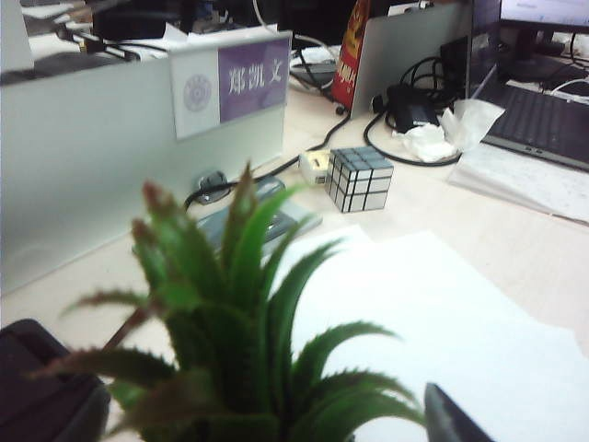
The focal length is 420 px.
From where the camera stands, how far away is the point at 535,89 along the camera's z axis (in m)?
1.01

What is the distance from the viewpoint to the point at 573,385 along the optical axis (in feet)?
1.06

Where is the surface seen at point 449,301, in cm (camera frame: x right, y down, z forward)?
(13.6, 7.3, 38.6)

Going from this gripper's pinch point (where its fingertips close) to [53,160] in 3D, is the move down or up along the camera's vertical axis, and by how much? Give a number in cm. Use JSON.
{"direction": "up", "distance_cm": 8.7}

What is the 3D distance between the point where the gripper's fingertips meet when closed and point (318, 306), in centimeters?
27.4

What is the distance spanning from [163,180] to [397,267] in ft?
0.83

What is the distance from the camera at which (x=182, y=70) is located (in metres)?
0.39

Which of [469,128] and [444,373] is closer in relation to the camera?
[444,373]

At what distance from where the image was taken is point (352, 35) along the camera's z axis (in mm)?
725

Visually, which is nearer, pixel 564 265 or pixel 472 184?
pixel 564 265

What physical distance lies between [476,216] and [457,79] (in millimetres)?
450

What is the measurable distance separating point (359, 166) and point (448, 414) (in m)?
0.40

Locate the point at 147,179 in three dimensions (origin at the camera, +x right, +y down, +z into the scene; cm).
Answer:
(-15.3, -4.2, 41.5)

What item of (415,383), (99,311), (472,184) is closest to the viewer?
(415,383)

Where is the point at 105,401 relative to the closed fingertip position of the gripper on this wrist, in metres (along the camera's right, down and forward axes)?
(-0.034, 0.002, -0.003)

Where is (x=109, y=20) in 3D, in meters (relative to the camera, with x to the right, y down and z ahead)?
(-0.708, -0.737, 1.538)

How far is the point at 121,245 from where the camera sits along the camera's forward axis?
1.338 ft

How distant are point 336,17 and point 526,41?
655 millimetres

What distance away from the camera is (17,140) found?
12.01 inches

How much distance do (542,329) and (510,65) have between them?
38.07 inches

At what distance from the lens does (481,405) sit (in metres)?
0.30

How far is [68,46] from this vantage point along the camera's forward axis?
2.155ft

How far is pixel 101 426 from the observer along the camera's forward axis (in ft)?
0.28

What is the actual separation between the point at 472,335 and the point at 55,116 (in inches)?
14.84

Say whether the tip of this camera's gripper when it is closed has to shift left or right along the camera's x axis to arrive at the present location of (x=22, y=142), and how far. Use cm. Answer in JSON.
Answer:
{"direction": "left", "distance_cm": 19.7}

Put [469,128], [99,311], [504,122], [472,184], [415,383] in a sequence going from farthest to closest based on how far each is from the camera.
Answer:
[504,122], [469,128], [472,184], [99,311], [415,383]

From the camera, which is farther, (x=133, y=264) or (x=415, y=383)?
(x=133, y=264)
